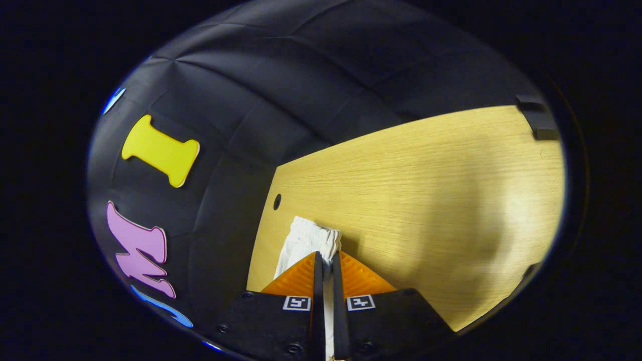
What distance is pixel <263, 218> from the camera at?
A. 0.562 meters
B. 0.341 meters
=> A
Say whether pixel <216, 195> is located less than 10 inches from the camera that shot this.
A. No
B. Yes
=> A
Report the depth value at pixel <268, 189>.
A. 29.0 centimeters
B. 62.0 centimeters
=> B
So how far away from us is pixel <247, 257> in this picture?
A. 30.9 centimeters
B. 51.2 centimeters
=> B
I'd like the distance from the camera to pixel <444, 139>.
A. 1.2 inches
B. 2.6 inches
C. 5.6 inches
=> C
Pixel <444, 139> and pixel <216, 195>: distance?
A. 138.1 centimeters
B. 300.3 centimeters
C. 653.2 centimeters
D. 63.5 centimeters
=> D
